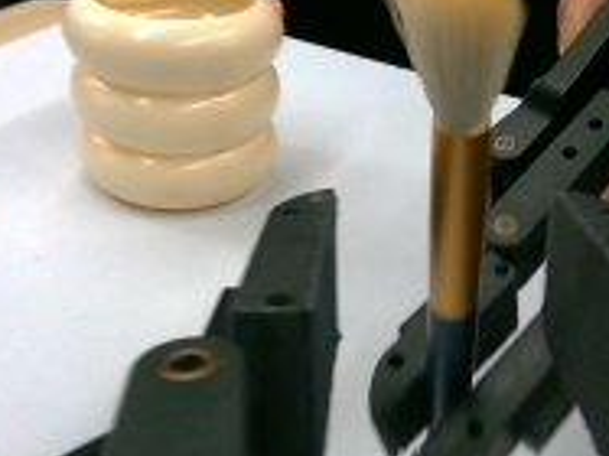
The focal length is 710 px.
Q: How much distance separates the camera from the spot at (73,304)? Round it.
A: Its depth is about 31 centimeters.
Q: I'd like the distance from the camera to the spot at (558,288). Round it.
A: Around 9 centimeters.
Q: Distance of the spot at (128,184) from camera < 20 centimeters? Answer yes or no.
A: No.
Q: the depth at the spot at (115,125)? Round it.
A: I'd estimate 34 centimeters.
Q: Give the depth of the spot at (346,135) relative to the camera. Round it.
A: The spot at (346,135) sits about 45 centimeters away.
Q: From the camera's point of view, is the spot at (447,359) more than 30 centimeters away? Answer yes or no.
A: No.
